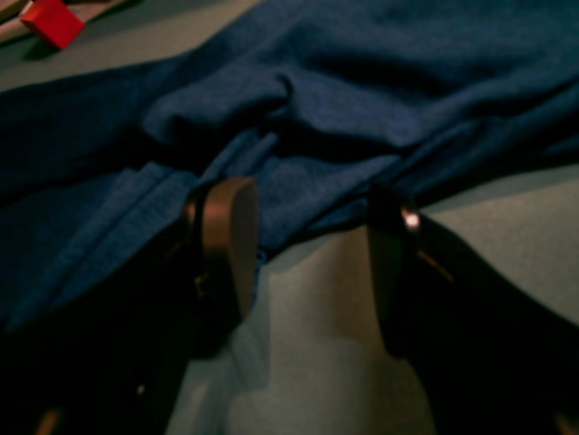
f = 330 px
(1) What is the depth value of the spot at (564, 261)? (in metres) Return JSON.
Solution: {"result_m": 0.091}
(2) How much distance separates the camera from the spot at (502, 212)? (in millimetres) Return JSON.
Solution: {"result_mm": 103}
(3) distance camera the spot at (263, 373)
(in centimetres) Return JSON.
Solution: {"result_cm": 10.8}
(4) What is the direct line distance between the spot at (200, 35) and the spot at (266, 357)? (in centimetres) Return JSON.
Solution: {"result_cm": 19.7}
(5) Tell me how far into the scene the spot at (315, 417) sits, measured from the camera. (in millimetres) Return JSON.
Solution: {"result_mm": 97}
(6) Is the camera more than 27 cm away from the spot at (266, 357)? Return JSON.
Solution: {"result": false}
